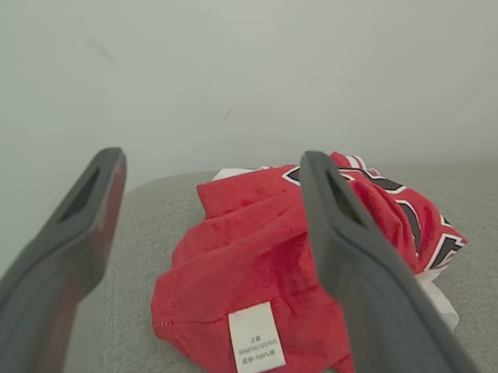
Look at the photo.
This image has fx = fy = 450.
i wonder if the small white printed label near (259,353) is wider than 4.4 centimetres no
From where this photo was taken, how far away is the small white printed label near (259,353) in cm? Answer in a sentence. The depth is 23.2 centimetres.
